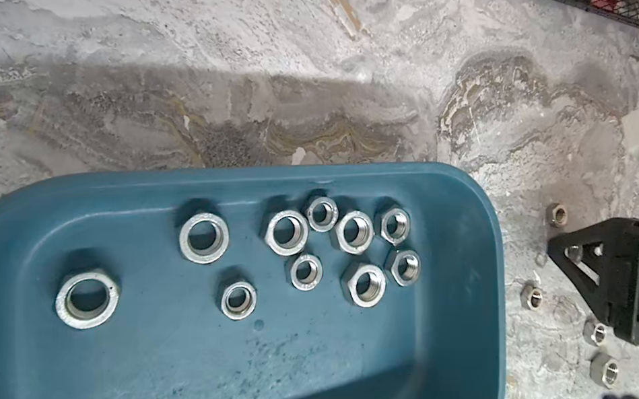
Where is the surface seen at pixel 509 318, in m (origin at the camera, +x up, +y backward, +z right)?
(-0.084, -0.334, 0.145)

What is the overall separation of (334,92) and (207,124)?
7.5cm

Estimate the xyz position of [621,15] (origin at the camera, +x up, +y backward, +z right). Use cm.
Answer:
(15.2, -35.4, 26.7)

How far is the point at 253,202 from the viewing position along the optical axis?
0.835ft

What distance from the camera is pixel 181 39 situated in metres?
0.24

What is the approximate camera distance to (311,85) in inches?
10.40

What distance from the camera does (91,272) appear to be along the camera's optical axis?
22.1 cm

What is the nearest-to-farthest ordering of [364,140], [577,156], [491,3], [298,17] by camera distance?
[298,17]
[364,140]
[491,3]
[577,156]

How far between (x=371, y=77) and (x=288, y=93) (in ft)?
0.18

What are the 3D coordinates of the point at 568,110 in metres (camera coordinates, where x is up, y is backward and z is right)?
(0.069, -0.346, 0.207)

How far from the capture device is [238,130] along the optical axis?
0.25 metres

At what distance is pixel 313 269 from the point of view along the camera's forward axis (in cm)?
26.6

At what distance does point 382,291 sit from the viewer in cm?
27.7

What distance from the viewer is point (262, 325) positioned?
262mm

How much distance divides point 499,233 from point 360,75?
0.12 meters

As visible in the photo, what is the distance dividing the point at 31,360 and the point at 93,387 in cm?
2.9

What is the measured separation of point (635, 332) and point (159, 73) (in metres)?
0.30

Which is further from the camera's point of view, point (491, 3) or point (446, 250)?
point (491, 3)

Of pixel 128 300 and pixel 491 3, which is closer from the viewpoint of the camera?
pixel 128 300

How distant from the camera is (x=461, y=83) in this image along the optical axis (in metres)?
0.30

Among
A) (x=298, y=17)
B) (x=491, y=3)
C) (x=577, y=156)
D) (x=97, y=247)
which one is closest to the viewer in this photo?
(x=97, y=247)

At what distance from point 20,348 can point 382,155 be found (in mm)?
198

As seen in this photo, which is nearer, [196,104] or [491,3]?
[196,104]
